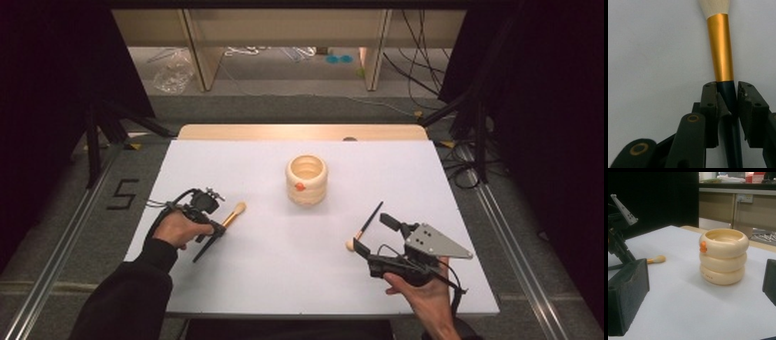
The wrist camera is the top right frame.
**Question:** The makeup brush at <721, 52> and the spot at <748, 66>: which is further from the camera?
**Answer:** The spot at <748, 66>

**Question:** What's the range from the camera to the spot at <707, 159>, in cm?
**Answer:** 10.3 centimeters

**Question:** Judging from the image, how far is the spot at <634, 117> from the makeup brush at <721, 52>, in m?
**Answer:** 0.080 meters

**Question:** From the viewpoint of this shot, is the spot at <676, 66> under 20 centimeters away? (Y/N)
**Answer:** Y

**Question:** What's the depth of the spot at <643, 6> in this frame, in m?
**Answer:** 0.123 meters

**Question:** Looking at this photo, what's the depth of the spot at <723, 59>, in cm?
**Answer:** 8.5 centimeters

